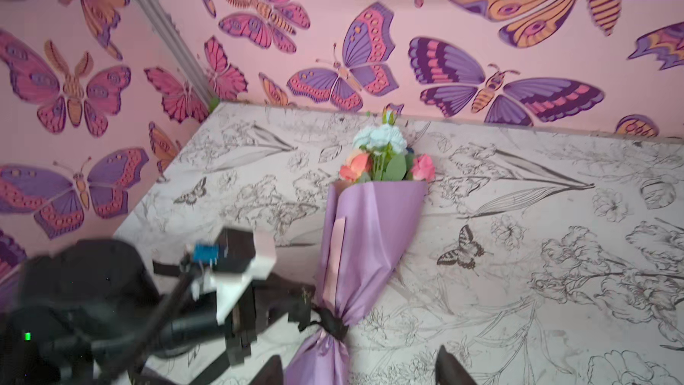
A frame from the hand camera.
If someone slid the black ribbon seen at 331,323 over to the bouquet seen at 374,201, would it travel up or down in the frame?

up

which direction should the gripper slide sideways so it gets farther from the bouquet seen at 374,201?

left

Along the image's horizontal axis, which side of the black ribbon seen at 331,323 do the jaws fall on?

right

